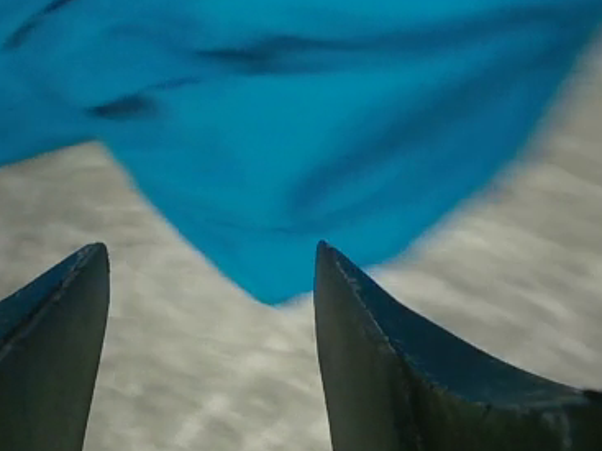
Prompt: Depth estimate for the point at (x=317, y=209), please. Reply in plain English.
Response: The depth of the point at (x=317, y=209) is 0.28 metres.

Prompt: What's the z-distance of the point at (x=360, y=251) from the camera? Reply in plain English.
Response: The estimated depth of the point at (x=360, y=251) from the camera is 0.28 metres.

Prompt: Give me the range from the camera to the point at (x=59, y=373). Reply in plain English.
Response: Seen from the camera, the point at (x=59, y=373) lies at a depth of 0.11 metres.

